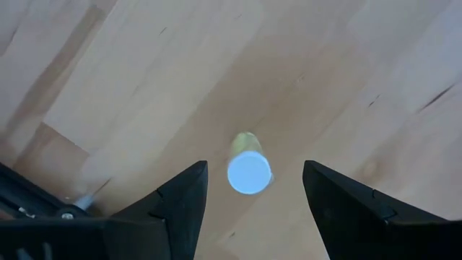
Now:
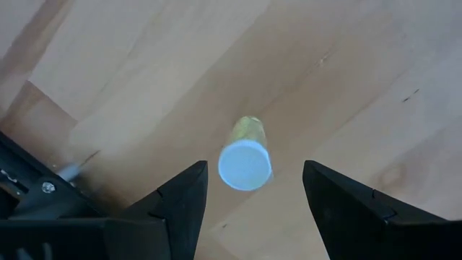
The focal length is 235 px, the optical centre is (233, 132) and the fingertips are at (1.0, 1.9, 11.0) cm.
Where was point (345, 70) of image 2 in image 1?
[318, 85]
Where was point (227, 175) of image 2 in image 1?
[235, 183]
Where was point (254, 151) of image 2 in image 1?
[255, 159]
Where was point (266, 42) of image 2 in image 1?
[251, 70]
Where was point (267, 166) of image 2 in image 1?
[268, 170]
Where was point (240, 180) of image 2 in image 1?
[246, 185]
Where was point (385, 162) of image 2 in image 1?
[364, 157]
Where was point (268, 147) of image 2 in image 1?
[265, 155]
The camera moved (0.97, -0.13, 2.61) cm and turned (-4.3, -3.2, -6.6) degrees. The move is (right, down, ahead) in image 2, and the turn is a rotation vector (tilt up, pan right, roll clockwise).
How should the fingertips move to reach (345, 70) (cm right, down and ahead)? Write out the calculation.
In image 1: (318, 85)
Lens distortion: small
Corrected for the turn = (318, 85) rotated by (4.3, 3.2, 6.6) degrees = (341, 76)
Disparity in y = 76 - 70 = 6 px, too small to triangulate
Depth by eye ~ 15.6 cm
Right of the camera = (x - centre x) * depth / focal length = (345 - 233) * 15.6 / 235 = 7.4 cm
Down from the camera = (y - centre y) * depth / focal length = (70 - 132) * 15.6 / 235 = -4.1 cm
Offset = (right, down, depth) - fingertips = (7.4, -4.1, 15.6) - (1.0, 1.9, 11.0) = (6.4, -6.0, 4.6) cm
Between the fingers? no
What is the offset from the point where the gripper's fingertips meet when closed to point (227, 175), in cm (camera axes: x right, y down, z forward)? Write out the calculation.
In image 1: (235, 183)
Lens distortion: small
Corrected for the turn = (235, 183) rotated by (4.3, 3.2, 6.6) degrees = (243, 166)
Disparity in x = 243 - 227 = 16 px
Pixels from centre = 243 - 233 = 10 px
Depth = (focal length * move right - pixels from centre * move ahead) / disparity = (235 * 0.97 - 10 * 2.61) / 16 = (227.95 - 26.1) / 16 = 201.85 / 16 = 12.6 cm
Right of the camera = (x - centre x) * depth / focal length = (227 - 233) * 12.6 / 235 = -0.3 cm
Down from the camera = (y - centre y) * depth / focal length = (175 - 132) * 12.6 / 235 = 2.3 cm
Offset = (right, down, depth) - fingertips = (-0.3, 2.3, 12.6) - (1.0, 1.9, 11.0) = (-1.3, 0.4, 1.6) cm
Between the fingers? maybe
